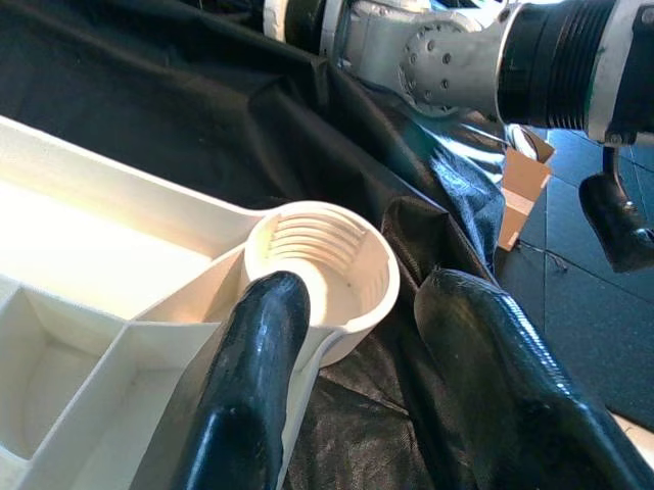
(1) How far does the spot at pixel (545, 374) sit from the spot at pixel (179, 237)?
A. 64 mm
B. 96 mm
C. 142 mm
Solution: C.
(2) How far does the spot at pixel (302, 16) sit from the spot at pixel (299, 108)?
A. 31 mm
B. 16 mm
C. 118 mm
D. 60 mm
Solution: D.
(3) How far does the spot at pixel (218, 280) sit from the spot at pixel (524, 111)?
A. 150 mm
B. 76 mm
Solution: A.
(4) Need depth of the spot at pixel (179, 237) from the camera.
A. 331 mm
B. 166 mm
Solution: B.
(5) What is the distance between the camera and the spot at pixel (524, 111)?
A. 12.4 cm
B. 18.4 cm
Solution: B.
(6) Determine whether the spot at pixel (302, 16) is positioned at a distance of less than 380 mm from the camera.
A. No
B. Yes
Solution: B.
